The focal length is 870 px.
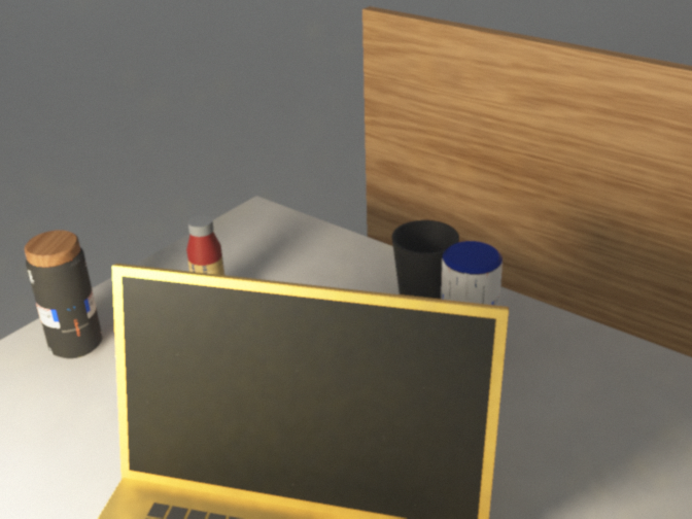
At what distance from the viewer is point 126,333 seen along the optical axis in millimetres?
803

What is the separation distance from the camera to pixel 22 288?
258.5 centimetres

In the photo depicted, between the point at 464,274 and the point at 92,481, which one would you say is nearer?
the point at 92,481

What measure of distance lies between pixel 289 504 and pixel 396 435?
131mm

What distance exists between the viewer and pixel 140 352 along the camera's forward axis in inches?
31.69

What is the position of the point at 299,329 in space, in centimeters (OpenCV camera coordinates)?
(-4.1, 6.1, 76.0)

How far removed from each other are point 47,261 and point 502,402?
1.707 ft

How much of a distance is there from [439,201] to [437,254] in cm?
54.5

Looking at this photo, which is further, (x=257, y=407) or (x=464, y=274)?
(x=464, y=274)

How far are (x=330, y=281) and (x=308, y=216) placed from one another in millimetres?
181

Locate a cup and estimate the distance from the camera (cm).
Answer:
(418,266), 100.8 cm

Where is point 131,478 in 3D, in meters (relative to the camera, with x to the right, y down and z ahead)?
(-0.210, 0.214, 0.846)

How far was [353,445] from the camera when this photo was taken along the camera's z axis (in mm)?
778

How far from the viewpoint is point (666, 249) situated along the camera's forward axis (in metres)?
1.29

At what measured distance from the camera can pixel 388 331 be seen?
2.431 ft

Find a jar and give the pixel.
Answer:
(63,293)

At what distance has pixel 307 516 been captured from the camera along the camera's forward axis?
2.629 ft

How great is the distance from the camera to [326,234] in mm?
1258

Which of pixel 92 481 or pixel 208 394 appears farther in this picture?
pixel 92 481
